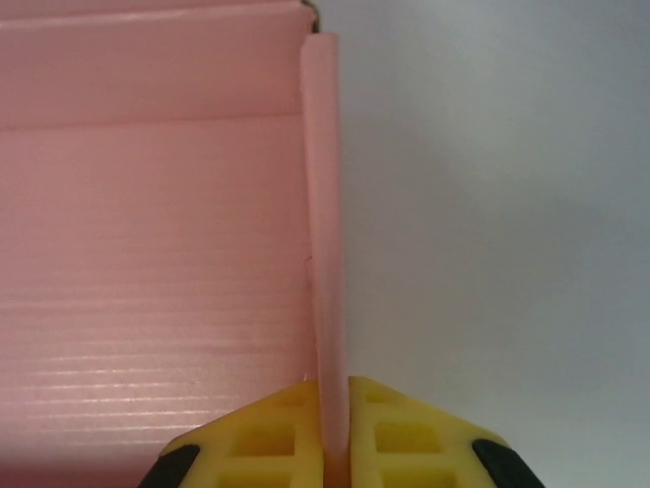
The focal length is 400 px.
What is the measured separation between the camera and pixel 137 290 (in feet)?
0.316

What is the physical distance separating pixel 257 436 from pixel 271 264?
38 millimetres

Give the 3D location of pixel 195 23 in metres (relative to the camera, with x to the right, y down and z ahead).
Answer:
(-0.031, -0.051, 0.092)

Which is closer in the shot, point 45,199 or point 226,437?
point 226,437

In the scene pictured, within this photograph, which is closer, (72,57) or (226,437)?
(226,437)

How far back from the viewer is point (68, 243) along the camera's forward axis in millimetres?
95

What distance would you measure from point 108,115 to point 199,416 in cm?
7.7

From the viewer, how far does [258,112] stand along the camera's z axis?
95 millimetres

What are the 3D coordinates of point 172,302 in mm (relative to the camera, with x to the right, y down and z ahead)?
(-38, 14, 97)

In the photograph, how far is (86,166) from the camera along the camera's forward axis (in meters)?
0.095

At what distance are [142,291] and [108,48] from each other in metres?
0.057

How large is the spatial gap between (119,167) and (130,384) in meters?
0.054

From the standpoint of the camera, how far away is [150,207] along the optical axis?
0.312 ft

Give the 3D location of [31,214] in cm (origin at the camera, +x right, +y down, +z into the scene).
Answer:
(-7.1, -0.7, 9.5)

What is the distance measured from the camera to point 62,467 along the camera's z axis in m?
0.102

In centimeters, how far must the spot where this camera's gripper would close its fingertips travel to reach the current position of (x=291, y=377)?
1.2

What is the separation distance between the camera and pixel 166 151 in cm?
9.5

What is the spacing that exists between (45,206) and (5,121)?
0.074 ft

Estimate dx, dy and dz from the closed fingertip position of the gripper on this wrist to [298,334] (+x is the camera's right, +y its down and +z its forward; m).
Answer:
(-0.008, -0.013, 0.005)

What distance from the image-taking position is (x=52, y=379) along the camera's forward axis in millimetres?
99

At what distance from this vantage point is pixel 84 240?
9.5cm

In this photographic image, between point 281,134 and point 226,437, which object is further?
point 281,134

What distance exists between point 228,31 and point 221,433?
8.6 centimetres

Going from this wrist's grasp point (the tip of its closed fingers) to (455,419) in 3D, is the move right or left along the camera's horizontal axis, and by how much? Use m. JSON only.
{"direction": "right", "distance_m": 0.022}
